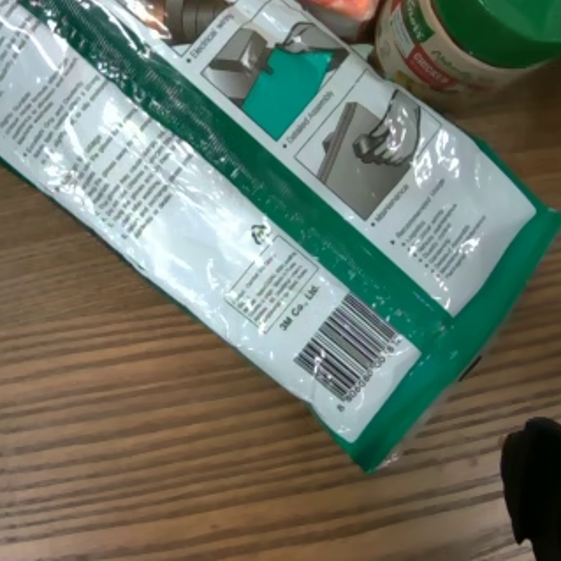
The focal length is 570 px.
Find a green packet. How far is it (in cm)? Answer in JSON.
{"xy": [333, 225], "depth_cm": 22.5}
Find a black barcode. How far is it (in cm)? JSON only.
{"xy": [343, 352], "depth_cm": 23.1}
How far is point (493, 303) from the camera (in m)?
0.238
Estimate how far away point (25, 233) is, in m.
0.249
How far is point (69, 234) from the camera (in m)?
0.251
